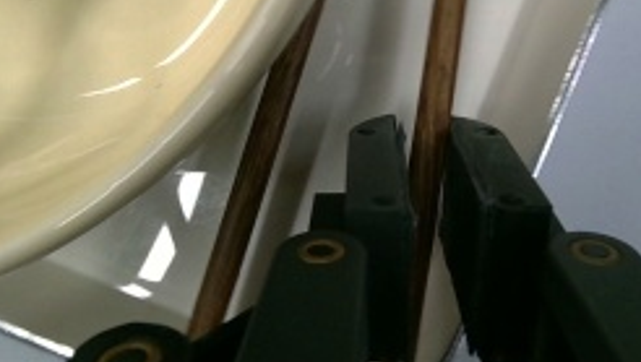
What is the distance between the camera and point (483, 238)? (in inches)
I'd say 3.0 in.
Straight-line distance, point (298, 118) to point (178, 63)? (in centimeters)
~2.6 cm
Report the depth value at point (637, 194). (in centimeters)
Somewhere near 11.5 cm.
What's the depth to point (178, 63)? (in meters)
Its depth is about 0.110 m.
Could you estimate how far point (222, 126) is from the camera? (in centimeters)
Maybe 12.1 cm.
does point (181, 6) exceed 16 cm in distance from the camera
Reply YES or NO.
NO
